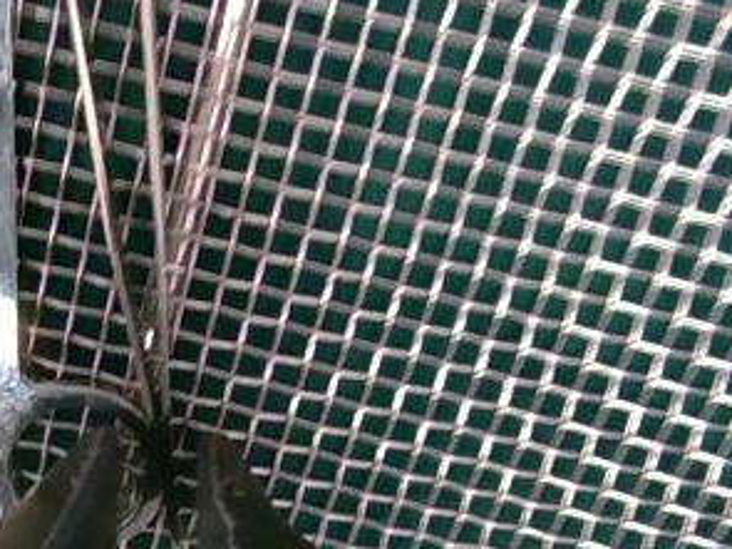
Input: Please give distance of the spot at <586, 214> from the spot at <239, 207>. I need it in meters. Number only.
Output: 0.049
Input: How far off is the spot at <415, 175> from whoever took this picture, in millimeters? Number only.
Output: 141
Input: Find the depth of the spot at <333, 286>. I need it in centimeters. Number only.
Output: 14.3
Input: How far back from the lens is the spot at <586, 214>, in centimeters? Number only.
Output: 14.6
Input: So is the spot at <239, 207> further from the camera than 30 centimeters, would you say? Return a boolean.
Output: False
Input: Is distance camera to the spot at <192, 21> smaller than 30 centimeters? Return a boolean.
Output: True
